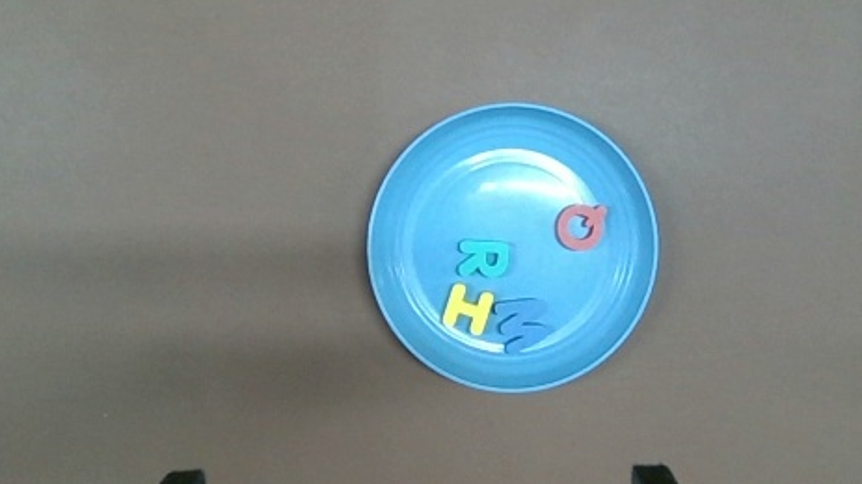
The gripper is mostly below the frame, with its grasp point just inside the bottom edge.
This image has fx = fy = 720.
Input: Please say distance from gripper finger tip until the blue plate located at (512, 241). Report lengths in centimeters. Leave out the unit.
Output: 34.8
